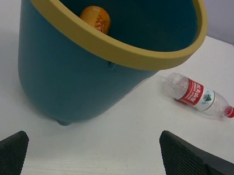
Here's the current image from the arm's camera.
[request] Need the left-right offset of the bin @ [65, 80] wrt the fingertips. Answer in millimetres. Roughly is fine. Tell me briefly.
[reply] 39 millimeters left or so.
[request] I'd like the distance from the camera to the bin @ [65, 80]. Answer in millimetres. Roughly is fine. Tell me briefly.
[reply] I'd estimate 287 millimeters.
